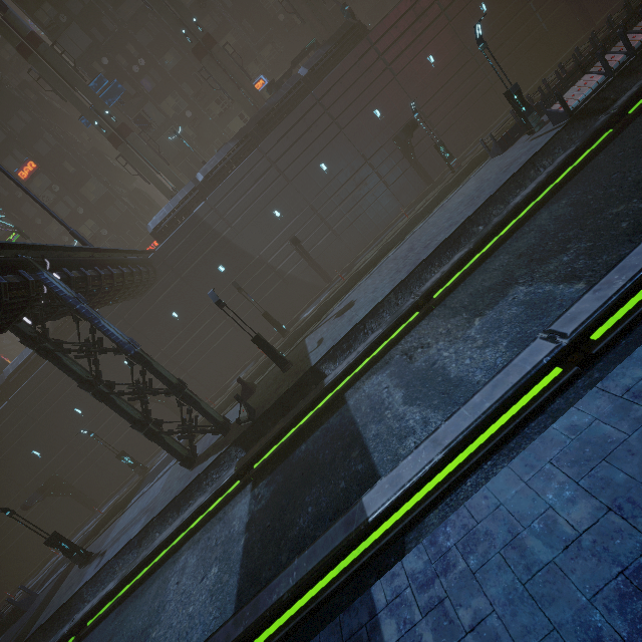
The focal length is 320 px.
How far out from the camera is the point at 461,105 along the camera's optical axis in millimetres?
26969

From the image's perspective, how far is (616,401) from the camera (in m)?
4.19

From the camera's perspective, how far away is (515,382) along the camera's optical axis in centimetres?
607

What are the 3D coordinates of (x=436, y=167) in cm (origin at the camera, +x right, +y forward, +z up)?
(1007, 2789, 1338)

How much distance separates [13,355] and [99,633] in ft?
250

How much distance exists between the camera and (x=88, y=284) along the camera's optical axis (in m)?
16.9

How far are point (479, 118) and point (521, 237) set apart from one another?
22.3 meters

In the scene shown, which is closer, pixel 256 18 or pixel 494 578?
pixel 494 578

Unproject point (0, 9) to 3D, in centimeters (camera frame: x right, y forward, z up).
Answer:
(-2543, 2547, 2471)

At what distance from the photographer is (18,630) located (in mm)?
17719

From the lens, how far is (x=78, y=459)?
28969 millimetres

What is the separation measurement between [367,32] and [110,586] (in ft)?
126

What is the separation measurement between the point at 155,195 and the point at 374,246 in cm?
4720

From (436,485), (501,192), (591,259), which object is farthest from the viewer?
(501,192)

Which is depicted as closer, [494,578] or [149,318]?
[494,578]

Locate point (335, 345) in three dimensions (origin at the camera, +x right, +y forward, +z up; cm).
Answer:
(65, 1445, -111)

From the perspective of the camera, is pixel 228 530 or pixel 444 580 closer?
pixel 444 580

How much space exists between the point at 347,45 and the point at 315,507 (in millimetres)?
31963

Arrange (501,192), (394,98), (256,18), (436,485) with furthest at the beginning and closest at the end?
(256,18), (394,98), (501,192), (436,485)

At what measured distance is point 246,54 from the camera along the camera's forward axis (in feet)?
112

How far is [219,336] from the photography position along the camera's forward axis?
92.9ft

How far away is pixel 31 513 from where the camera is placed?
29.4 meters

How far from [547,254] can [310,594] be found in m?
10.8
